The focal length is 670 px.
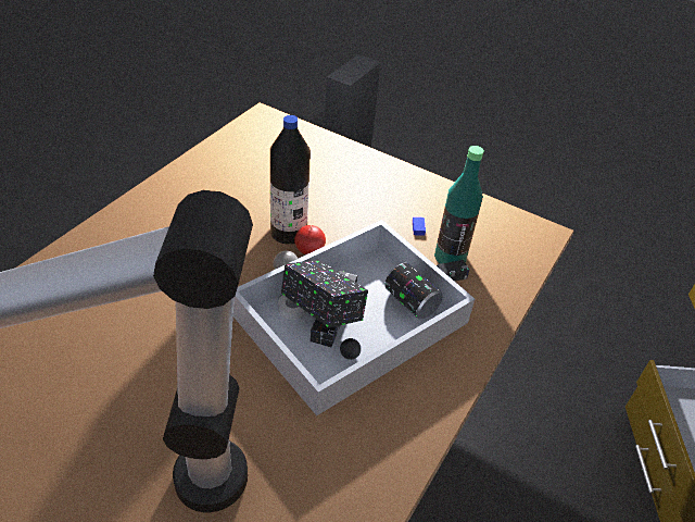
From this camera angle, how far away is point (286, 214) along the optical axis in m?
1.518

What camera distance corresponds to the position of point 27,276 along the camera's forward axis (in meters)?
0.828

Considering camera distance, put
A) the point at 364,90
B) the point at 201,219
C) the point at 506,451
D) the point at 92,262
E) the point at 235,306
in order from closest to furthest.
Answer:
1. the point at 201,219
2. the point at 92,262
3. the point at 235,306
4. the point at 506,451
5. the point at 364,90

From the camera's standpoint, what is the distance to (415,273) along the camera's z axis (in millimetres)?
1430

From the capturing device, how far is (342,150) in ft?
6.141

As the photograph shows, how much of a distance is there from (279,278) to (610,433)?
1.331m

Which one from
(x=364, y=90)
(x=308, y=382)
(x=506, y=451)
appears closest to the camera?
(x=308, y=382)

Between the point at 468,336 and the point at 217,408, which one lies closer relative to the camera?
the point at 217,408

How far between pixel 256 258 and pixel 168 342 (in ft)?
0.969

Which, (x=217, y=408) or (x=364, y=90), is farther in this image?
(x=364, y=90)

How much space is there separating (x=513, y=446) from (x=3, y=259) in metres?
1.936

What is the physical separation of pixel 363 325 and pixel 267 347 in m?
0.214

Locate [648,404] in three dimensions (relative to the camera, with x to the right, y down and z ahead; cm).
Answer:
(90.6, 42.9, 202.8)

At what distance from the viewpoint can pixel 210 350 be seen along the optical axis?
2.794 ft

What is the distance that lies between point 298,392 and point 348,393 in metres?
0.095

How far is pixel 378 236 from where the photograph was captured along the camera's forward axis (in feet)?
5.128

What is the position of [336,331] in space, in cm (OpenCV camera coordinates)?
(-2.3, 14.2, 136.5)

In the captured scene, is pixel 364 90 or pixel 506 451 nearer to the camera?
pixel 506 451

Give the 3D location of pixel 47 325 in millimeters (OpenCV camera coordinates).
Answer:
(-603, 130, 1355)

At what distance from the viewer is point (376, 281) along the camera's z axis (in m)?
1.508

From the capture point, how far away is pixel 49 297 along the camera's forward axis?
816mm

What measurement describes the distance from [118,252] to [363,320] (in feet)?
2.363

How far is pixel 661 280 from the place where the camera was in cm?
269.3
